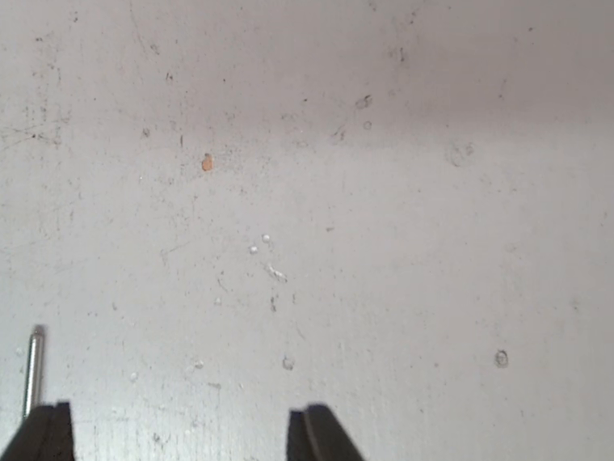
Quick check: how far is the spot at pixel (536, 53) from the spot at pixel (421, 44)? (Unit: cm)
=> 4.3 cm
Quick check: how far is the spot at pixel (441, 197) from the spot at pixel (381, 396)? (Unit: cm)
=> 7.4 cm
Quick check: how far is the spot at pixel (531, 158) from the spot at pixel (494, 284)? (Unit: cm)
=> 4.6 cm
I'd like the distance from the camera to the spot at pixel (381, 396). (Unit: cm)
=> 23.0 cm
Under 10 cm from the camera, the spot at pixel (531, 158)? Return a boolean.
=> false
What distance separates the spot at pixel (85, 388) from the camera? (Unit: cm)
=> 21.5 cm
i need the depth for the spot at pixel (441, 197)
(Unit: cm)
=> 22.3 cm
